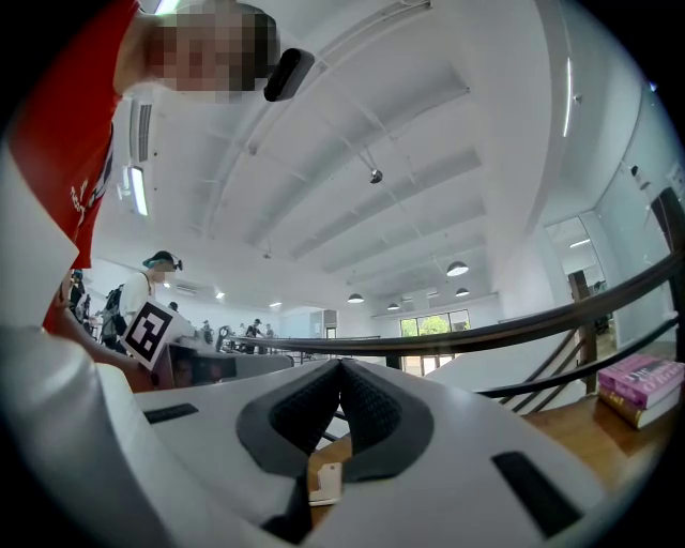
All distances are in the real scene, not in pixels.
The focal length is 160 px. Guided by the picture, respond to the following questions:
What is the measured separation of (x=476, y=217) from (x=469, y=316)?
13.300 feet

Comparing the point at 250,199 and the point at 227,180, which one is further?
the point at 250,199

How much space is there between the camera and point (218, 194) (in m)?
2.431

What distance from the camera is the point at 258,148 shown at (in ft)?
6.121

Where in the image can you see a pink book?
(638, 381)

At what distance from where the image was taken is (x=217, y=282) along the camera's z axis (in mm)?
3840

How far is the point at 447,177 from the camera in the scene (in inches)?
103.03

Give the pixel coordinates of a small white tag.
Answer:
(324, 483)

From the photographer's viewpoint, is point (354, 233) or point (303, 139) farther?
point (354, 233)

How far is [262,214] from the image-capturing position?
3.320m

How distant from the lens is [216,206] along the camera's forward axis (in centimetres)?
264.0

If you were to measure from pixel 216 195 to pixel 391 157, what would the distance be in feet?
10.844

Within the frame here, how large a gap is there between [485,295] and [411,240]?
4031 millimetres

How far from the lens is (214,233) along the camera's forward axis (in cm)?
350.6

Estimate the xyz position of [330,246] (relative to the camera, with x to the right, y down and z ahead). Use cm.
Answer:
(-38.3, -84.8, 471.7)

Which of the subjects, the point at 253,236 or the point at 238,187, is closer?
the point at 238,187

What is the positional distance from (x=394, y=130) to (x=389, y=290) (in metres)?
5.620

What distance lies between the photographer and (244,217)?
3.277m

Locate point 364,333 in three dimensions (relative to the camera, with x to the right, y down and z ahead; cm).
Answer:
(82.2, 224.5, 602.1)
